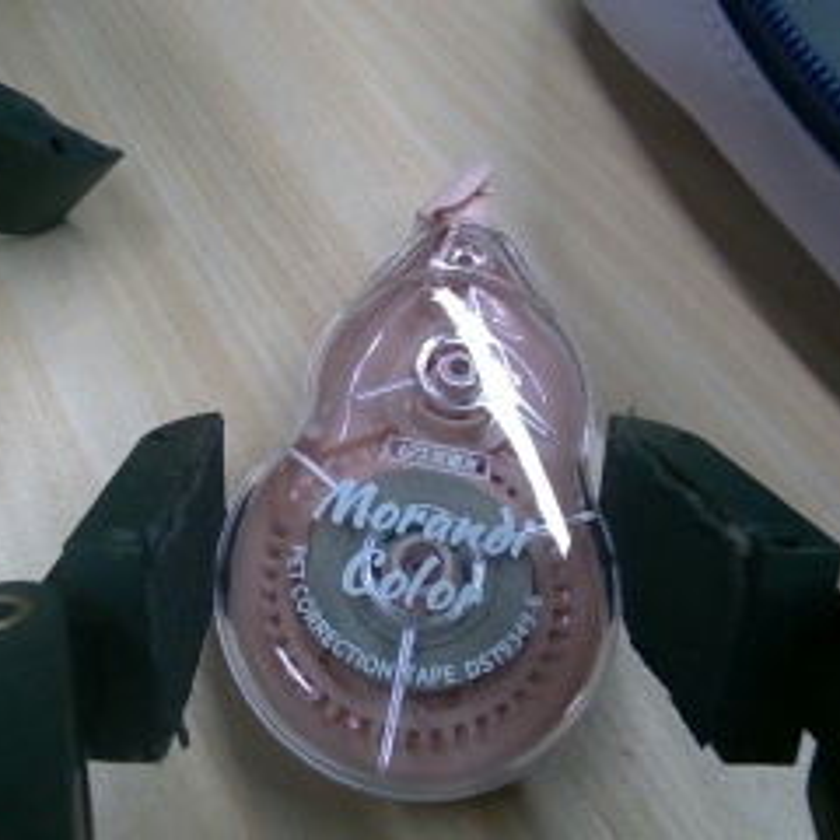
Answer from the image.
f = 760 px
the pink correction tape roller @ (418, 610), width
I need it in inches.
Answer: Approx. 1.6 inches
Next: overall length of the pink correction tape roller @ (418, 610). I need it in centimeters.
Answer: Approx. 5.9 centimeters
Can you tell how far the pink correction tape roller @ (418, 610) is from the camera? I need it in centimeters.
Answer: Approx. 7.8 centimeters
